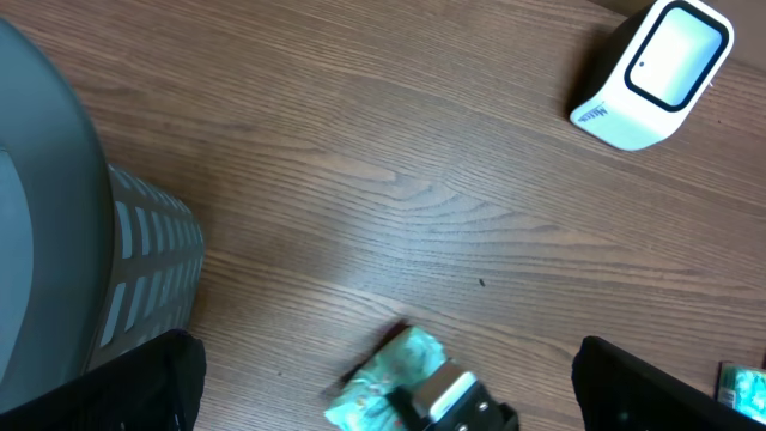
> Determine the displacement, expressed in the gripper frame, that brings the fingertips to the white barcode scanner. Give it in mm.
261 millimetres right, 52 millimetres up and 319 millimetres forward, gripper frame.
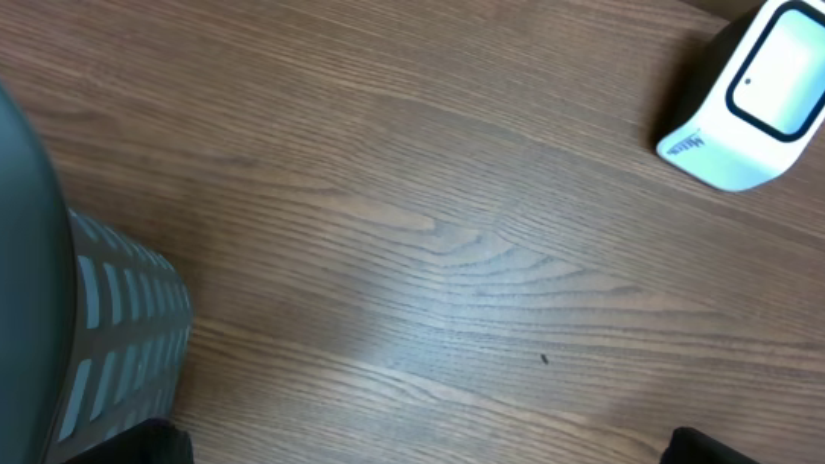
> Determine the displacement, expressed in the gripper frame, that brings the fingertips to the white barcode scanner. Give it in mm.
263 millimetres right, 56 millimetres up and 319 millimetres forward, gripper frame.
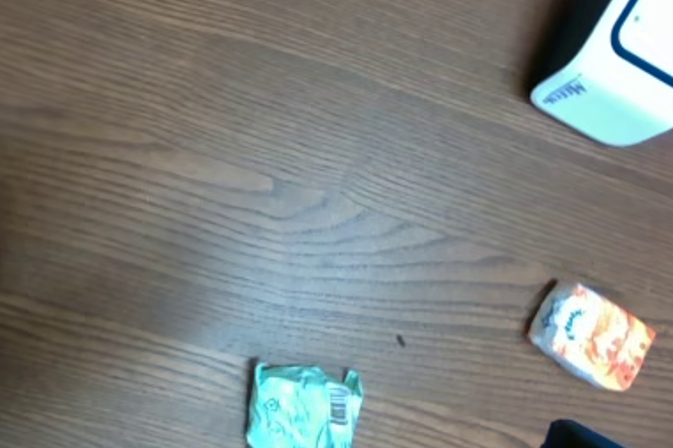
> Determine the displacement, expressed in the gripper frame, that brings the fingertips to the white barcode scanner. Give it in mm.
259 millimetres right, 49 millimetres up and 317 millimetres forward, gripper frame.
